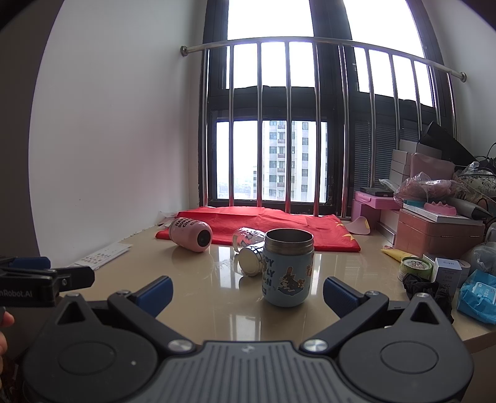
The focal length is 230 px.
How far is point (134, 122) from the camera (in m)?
0.697
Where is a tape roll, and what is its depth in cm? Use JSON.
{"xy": [415, 268], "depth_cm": 38.4}
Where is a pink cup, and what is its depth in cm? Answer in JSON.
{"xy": [191, 235], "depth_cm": 57.7}
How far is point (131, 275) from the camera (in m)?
0.457
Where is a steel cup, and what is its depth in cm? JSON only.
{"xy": [250, 259], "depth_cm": 46.2}
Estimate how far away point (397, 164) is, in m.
0.809
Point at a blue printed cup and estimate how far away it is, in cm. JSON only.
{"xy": [287, 268], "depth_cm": 33.0}
